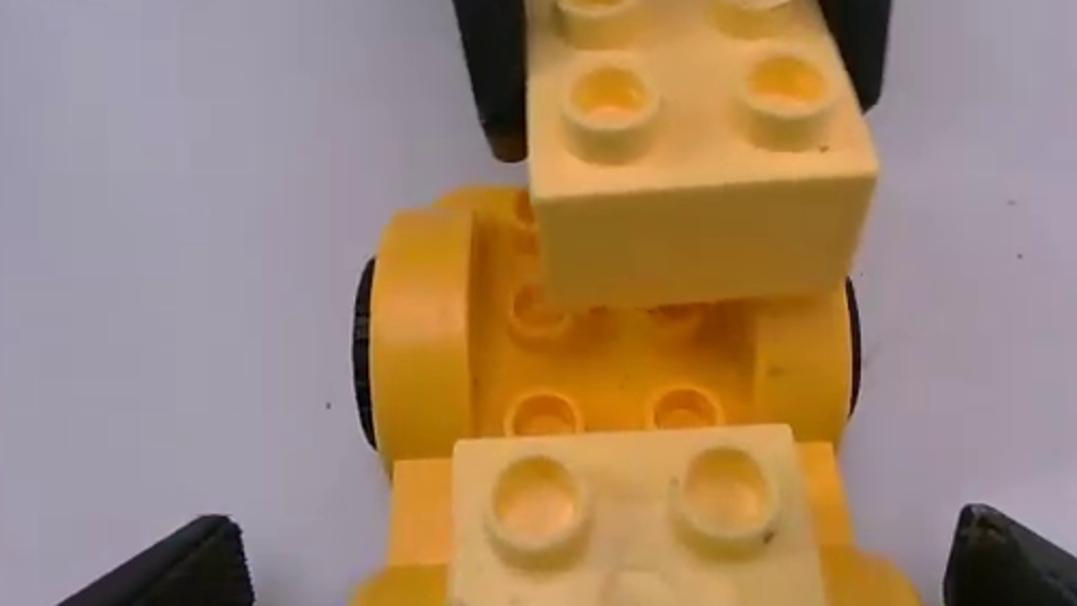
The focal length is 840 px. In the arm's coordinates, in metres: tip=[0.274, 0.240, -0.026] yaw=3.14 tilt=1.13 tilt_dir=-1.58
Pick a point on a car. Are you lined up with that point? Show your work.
Car: pixel (425, 350)
Spot straight below the gripper: (595, 559)
Gap right in the picture: about -0.019 m
Gap up in the picture: about 0.020 m
Picture right, in the arm's axes = (cos(yaw), sin(yaw)) = (cos(3.14), sin(3.14)) = (-1.000, 0.002)
Picture up, in the arm's axes = (-sin(yaw), cos(yaw)) = (-0.002, -1.000)
Move = gap right * picture right + gap up * picture up = -0.019 * (-1.000, 0.002) + 0.020 * (-0.002, -1.000) = (0.019, -0.020) m
Target = tip + move = (0.274, 0.240) + (0.019, -0.020) = (0.293, 0.220) m
Distance to move = sqrt(0.019^2 + (-0.020)^2) = 0.028 m
Lined up (within 0.02 m)? 0.028 >= 0.02, so no
